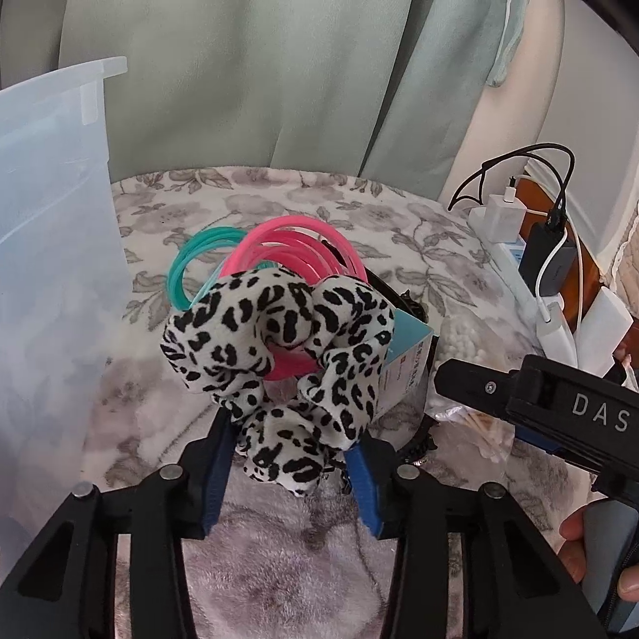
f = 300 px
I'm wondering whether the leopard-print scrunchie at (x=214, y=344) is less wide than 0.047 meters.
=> No
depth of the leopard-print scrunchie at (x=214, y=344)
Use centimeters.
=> 8 centimeters
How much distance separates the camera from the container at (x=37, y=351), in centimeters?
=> 10 centimeters
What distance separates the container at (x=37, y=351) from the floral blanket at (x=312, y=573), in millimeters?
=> 158 millimeters
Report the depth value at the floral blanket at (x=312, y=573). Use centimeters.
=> 11 centimeters
